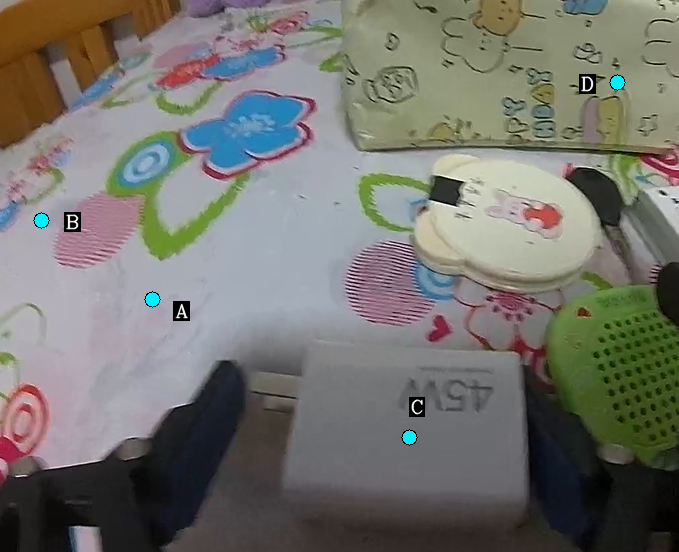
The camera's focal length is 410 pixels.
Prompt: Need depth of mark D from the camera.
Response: The depth is 6.0 in.

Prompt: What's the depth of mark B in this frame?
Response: The depth is 7.9 in.

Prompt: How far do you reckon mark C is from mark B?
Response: Best guess: 9.3 in.

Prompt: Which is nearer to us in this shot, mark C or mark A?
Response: Should be mark C.

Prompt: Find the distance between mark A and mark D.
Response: 9.3 in or so.

